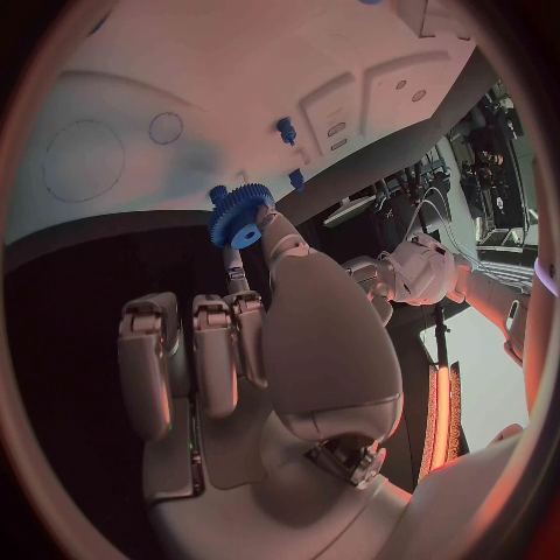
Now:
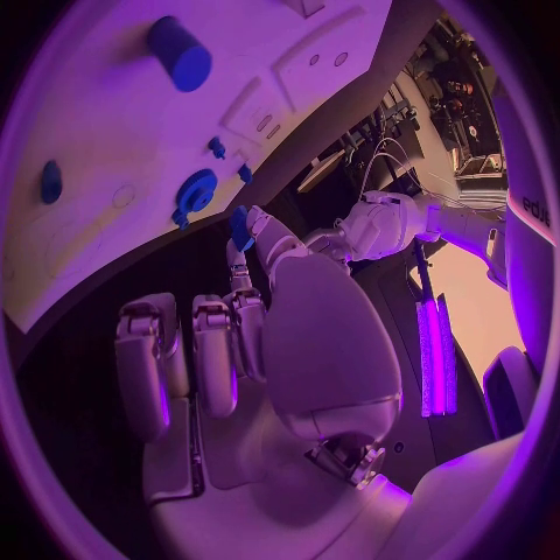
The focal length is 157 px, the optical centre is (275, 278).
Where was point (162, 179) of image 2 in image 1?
[217, 134]
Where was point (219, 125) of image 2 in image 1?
[297, 106]
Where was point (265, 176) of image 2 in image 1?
[308, 195]
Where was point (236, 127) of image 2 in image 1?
[312, 118]
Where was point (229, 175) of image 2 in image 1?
[281, 173]
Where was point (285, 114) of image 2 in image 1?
[355, 131]
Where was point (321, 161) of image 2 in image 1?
[351, 201]
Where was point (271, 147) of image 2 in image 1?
[327, 162]
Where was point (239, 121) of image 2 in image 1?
[318, 112]
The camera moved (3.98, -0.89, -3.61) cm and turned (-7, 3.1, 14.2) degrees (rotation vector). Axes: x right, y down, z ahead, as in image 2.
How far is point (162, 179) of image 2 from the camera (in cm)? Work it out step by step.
Match in image 1: (217, 134)
Lens distortion: too large to triangulate
Estimated depth ~ 12.5 cm
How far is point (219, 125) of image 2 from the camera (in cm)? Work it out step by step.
Match in image 1: (297, 106)
Lens distortion: too large to triangulate
Estimated depth ~ 12.7 cm
